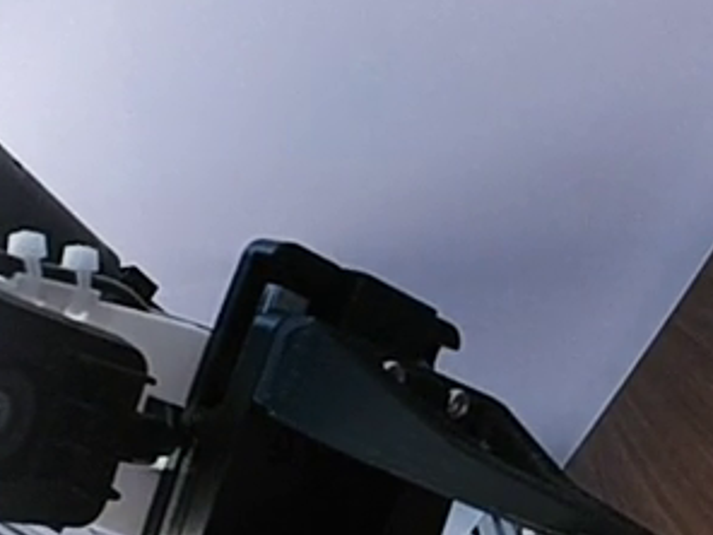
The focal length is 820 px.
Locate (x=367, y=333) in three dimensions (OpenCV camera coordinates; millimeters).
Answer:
(3, 16, 200)

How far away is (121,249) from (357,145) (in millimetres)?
222

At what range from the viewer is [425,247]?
689 millimetres

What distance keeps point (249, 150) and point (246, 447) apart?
540 mm

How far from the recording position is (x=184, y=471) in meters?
0.171

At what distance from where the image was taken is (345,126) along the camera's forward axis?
0.675 m

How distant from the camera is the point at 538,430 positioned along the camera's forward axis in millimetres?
730

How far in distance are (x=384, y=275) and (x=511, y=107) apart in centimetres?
17.9

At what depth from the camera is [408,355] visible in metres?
0.205

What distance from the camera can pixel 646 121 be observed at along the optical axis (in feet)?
2.172

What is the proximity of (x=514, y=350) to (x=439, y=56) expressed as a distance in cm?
26.3

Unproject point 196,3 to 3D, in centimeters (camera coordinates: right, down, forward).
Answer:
(-13.9, -21.7, 65.4)

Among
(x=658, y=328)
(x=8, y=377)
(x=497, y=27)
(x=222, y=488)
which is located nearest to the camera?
(x=8, y=377)

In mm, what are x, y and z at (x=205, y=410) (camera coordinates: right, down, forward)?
(-33, 30, 174)

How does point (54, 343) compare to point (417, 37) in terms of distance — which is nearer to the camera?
point (54, 343)

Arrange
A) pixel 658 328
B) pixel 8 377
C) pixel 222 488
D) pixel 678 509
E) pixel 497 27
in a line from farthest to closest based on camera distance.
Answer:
pixel 658 328 → pixel 497 27 → pixel 678 509 → pixel 222 488 → pixel 8 377

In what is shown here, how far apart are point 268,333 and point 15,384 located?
0.179 feet

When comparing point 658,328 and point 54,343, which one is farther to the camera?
point 658,328

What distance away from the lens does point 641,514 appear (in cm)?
53.1

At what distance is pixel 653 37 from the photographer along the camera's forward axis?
0.651 meters

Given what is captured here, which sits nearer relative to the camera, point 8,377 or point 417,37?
point 8,377

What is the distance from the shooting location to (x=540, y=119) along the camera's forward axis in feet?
2.190

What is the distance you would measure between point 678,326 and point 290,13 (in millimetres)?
409
